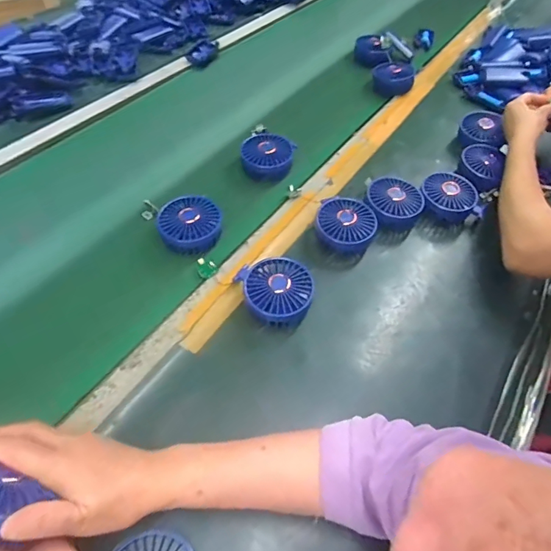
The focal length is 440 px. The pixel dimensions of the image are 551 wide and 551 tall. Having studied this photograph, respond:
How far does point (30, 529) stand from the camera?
1.086 feet

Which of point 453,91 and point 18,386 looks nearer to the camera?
point 18,386

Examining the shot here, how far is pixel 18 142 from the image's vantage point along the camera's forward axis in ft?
2.434

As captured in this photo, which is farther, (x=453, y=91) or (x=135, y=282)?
(x=453, y=91)

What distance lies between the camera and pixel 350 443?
1.344ft

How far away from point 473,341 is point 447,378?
0.071m

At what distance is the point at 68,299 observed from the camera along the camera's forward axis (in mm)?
590

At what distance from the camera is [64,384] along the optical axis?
21.40 inches

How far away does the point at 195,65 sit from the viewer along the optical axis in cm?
84.6

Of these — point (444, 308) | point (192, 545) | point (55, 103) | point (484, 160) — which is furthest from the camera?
point (55, 103)

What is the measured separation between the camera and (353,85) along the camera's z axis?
893mm

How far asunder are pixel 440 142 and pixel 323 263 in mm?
375

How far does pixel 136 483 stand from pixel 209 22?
3.263ft

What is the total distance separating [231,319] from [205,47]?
26.83 inches

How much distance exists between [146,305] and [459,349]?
0.420m

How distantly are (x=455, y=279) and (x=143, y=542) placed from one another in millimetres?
483

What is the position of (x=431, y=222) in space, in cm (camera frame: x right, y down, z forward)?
(24.6, -8.5, 66.5)

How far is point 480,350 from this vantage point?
0.550 m

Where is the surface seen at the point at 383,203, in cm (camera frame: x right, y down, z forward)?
(16.1, -10.8, 63.0)

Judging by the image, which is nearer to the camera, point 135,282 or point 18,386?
point 18,386

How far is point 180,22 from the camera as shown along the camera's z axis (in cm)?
98.8

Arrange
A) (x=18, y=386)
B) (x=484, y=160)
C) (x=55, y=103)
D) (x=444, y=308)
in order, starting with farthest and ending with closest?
(x=55, y=103)
(x=484, y=160)
(x=444, y=308)
(x=18, y=386)

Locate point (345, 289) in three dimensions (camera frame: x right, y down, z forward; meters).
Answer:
(0.096, 0.019, 0.591)
